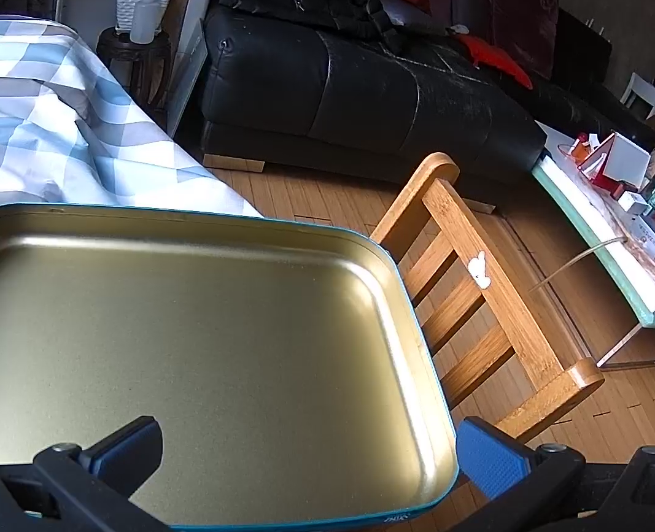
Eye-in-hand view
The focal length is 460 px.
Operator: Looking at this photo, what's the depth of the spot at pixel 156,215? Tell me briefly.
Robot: Somewhere near 291 millimeters.
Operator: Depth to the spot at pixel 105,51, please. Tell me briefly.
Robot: Somewhere near 961 millimeters.
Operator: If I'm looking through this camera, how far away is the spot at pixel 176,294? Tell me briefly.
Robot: Close to 285 millimeters.
